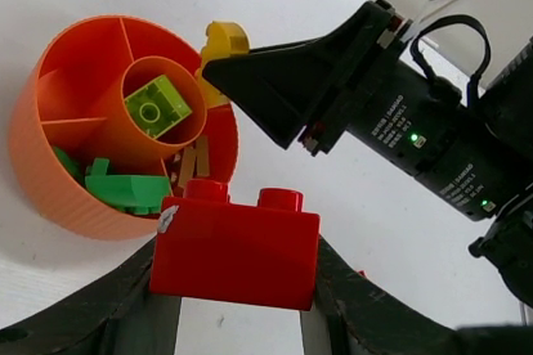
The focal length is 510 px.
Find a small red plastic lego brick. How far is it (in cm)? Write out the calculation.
Position in the image: (225, 251)
Edge pixels: (157, 233), (316, 253)
Size in pixels = √((316 − 157)² + (253 − 233)²) = 160 px
Actual size ≈ 3.4 cm
Depth = focal length × actual size / size in pixels = 510 × 3.4 / 160 = 10.8 cm
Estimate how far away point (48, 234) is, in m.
0.368
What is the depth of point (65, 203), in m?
0.317
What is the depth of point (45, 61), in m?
0.323
